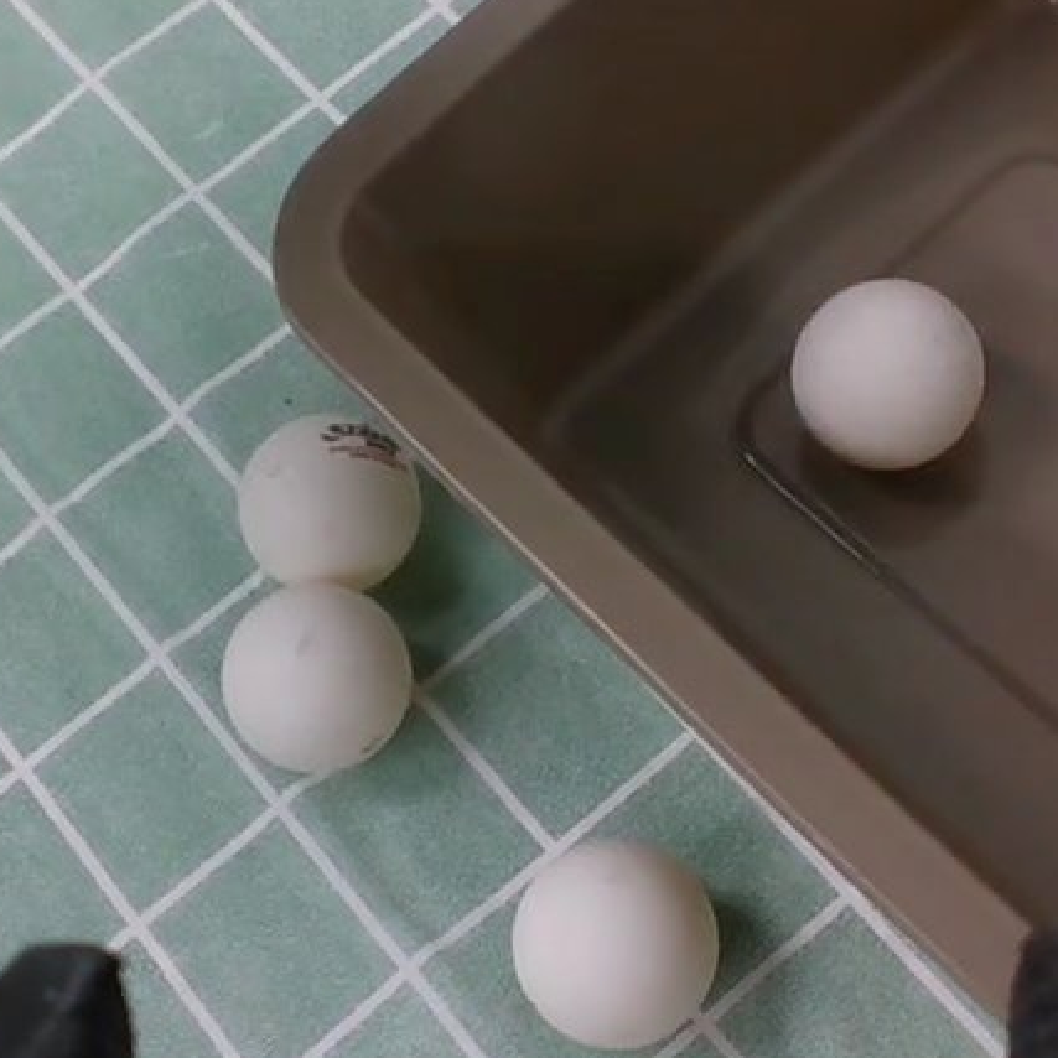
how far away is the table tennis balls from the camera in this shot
47.1 centimeters, roughly.

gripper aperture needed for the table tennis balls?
4.1 centimeters wide.

